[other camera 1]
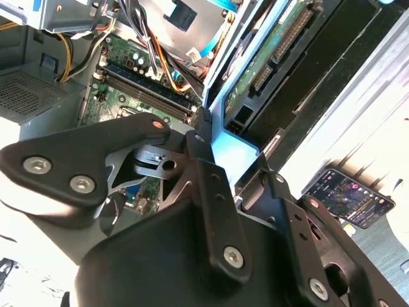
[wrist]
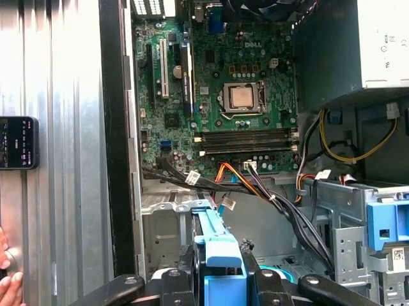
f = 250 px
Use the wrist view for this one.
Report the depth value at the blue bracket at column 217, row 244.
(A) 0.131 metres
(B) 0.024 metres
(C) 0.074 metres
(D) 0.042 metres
(A) 0.131 metres
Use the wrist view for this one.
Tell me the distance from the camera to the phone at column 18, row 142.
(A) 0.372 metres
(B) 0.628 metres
(A) 0.372 metres
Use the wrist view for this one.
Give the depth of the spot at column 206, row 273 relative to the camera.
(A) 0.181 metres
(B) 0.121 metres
(B) 0.121 metres
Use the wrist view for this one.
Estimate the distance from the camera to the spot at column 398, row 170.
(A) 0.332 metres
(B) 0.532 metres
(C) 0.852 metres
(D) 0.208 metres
(A) 0.332 metres
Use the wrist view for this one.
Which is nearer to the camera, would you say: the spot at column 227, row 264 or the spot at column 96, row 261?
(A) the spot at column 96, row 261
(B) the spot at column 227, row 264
(B) the spot at column 227, row 264
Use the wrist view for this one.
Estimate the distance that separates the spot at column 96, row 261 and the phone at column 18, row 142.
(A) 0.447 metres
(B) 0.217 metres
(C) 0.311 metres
(B) 0.217 metres
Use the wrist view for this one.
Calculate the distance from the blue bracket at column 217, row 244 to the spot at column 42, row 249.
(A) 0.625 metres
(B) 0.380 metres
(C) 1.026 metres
(B) 0.380 metres
